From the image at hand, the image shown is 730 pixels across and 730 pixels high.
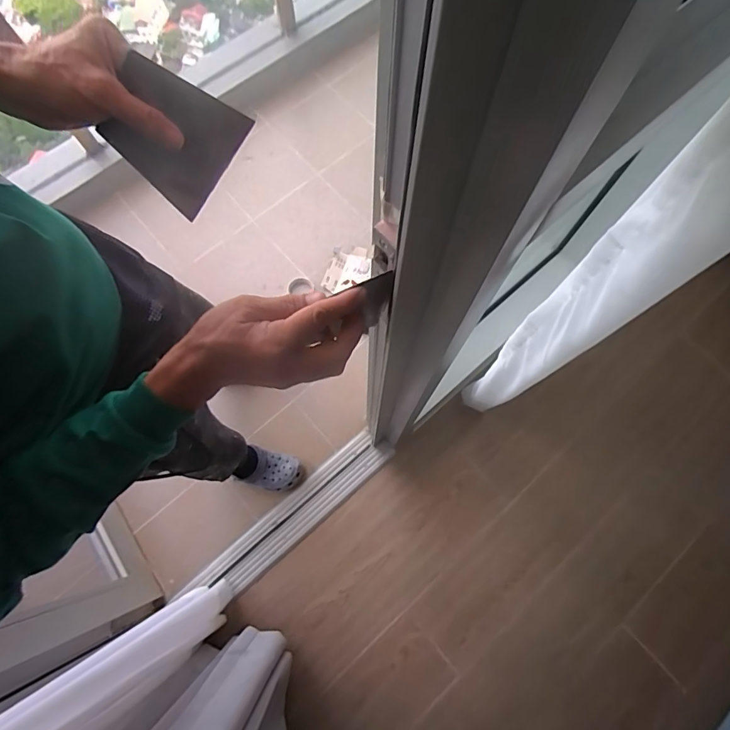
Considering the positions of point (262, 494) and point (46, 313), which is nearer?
point (46, 313)

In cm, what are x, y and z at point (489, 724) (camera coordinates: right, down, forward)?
(30.8, 89.1, 109.3)

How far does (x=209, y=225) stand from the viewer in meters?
1.527

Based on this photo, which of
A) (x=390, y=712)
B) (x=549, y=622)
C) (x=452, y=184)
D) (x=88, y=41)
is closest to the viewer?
(x=88, y=41)

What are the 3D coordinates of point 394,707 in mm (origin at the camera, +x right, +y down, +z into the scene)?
(71, 817, 1054)

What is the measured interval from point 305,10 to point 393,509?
5.739 feet

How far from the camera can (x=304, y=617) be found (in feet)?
3.688

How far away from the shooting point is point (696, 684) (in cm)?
104.7

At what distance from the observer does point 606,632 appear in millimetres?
1149

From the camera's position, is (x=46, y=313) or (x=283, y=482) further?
(x=283, y=482)

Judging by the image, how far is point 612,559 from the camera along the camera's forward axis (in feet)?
4.035

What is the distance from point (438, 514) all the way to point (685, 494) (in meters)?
0.693

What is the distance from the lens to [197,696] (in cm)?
78.5

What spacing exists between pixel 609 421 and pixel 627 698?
0.681 m

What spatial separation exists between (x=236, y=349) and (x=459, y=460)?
1060 millimetres

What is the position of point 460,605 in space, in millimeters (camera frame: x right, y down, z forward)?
(245, 612, 1125)

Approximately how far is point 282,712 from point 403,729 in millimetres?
284

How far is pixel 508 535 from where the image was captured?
1.207 meters

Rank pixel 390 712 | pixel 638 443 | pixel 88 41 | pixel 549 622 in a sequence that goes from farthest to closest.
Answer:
pixel 638 443, pixel 549 622, pixel 390 712, pixel 88 41

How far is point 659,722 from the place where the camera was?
103.7 cm

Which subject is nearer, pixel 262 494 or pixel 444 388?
pixel 444 388

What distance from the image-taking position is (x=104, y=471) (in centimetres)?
34.6

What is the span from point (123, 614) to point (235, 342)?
984mm
